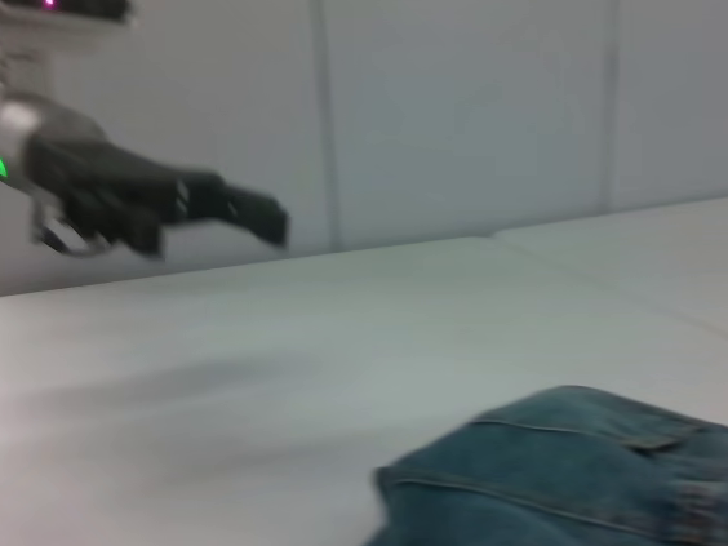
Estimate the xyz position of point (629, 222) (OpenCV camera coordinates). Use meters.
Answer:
(0.342, -0.065, 1.007)

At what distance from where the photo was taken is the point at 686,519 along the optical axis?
369 mm

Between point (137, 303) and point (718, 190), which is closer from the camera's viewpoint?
point (137, 303)

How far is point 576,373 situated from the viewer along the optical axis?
578 millimetres

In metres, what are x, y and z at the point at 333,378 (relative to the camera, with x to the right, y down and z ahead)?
(-0.023, 0.080, 0.589)

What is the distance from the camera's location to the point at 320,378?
1.937ft

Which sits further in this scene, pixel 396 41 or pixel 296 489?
pixel 396 41

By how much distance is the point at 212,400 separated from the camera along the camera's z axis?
566mm

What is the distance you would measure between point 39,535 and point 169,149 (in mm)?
498

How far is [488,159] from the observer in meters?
0.956

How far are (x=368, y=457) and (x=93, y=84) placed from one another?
0.517 m

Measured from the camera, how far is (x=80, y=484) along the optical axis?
1.544 ft

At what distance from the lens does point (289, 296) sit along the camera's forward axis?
78.6cm

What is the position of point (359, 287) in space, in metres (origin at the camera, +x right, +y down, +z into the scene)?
(-0.005, 0.015, 0.805)

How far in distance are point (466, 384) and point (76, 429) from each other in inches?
10.74

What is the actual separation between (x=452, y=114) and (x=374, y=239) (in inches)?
6.85

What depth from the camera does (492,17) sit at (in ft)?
2.940

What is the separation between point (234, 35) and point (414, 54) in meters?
0.202

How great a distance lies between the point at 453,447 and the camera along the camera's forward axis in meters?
0.430

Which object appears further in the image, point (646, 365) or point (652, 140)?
point (652, 140)

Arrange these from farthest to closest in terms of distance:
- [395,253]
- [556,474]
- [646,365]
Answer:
[395,253]
[646,365]
[556,474]

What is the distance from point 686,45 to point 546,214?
0.271 metres

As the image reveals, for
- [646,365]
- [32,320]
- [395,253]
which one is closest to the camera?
[646,365]
